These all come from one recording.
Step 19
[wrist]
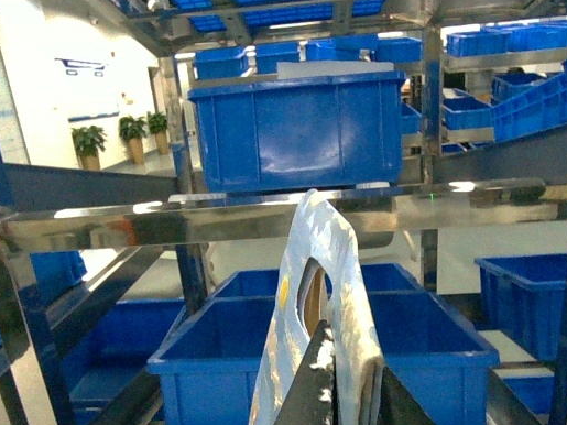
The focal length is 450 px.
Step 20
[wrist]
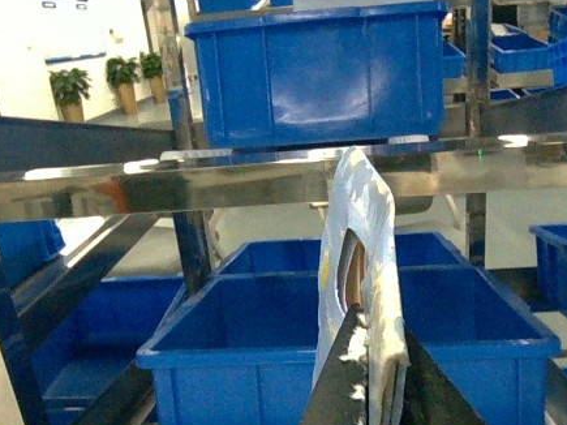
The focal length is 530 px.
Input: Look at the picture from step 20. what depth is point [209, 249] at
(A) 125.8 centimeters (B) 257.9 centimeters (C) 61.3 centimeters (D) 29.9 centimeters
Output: A
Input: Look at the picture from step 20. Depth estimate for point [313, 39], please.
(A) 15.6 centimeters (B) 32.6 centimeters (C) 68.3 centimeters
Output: C
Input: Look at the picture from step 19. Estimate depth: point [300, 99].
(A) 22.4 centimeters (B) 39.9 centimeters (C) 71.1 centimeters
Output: C
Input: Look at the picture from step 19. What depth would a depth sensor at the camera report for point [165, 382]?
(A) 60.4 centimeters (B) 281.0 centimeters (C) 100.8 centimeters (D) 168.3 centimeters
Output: A
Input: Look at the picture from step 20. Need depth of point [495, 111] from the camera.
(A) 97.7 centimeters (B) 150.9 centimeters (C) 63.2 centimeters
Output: A
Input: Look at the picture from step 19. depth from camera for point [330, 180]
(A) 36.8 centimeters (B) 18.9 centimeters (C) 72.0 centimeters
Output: C
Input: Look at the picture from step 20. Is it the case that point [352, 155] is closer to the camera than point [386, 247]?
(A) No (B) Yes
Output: A
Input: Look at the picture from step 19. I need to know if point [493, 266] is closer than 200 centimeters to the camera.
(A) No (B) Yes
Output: B
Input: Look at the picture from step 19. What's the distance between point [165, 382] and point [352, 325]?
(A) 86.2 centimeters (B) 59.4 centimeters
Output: B
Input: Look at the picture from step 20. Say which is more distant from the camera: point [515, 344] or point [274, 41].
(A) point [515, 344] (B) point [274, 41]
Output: B
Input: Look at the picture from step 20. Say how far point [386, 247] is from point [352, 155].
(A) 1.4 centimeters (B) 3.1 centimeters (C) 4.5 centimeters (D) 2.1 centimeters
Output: C
